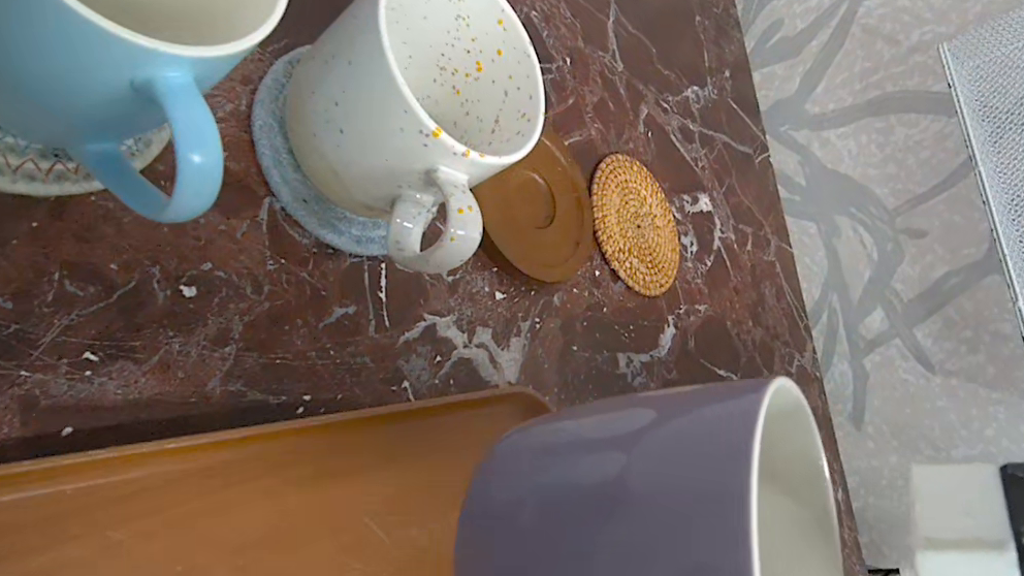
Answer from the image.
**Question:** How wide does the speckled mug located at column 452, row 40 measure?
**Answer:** 0.117 m.

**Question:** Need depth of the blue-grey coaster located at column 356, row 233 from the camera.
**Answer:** 0.346 m.

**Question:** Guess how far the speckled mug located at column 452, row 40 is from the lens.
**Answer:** 0.343 m.

